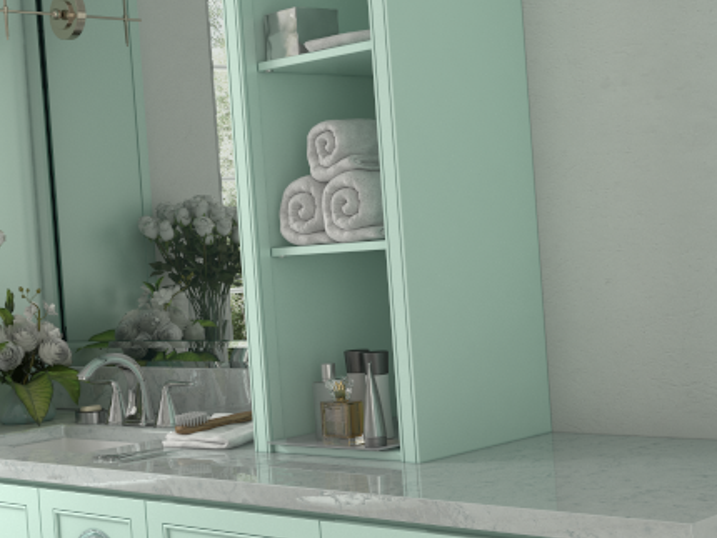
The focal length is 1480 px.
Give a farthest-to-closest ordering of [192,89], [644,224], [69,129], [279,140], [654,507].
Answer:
[69,129] > [192,89] > [279,140] > [644,224] > [654,507]

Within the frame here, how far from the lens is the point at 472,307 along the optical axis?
122 inches

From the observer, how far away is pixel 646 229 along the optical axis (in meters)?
3.07

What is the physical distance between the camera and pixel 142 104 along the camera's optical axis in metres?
4.23

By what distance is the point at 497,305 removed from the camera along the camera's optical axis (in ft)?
10.4

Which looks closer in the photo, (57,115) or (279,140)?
(279,140)

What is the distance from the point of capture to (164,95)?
164 inches

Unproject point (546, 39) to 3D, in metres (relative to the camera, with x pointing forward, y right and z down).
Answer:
(3.22, 0.41, -0.50)

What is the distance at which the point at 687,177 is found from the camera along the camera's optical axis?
2.99 meters

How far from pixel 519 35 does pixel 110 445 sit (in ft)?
5.38

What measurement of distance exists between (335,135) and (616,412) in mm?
843

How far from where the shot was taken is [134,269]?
170 inches

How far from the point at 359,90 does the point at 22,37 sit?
153cm

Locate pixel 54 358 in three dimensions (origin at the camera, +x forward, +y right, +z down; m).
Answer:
(4.25, -0.87, 0.26)

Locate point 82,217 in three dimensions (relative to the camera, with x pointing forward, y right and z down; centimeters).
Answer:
(448, -83, -16)

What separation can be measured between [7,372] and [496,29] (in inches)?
73.0

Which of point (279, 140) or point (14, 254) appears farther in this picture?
point (14, 254)

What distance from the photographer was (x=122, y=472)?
3.18 meters

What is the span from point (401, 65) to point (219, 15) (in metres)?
1.13

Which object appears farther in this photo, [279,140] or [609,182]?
[279,140]

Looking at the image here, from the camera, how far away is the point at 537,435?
324 cm

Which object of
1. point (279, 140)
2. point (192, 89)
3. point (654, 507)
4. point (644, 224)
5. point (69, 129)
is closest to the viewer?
point (654, 507)

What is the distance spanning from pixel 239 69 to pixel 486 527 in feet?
4.20
